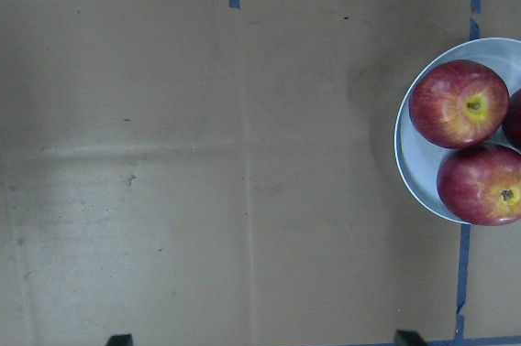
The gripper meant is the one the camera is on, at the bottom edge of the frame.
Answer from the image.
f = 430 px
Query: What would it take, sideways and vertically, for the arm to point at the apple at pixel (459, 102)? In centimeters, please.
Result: It needs 18.1 centimetres to the right and 11.1 centimetres up.
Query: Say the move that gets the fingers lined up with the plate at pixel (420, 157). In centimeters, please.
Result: Move 18.0 centimetres to the right and 6.3 centimetres up.
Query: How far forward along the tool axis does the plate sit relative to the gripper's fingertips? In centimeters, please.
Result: 28.2 centimetres forward.
